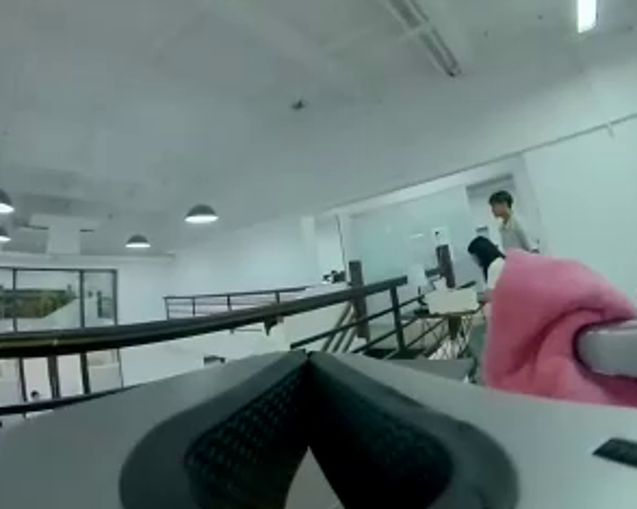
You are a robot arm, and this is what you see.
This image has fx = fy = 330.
How far away from the viewer does the pink cloth @ (540, 325) sit in meters?
Answer:
Around 0.16 metres.
I want the depth gap: how far behind the spot at pixel (365, 289) is the spot at pixel (120, 126) in meters?
Answer:
Roughly 1.68 metres.
How far from the camera would you say the spot at pixel (206, 53) is in meters?
Answer:
About 2.93 metres.
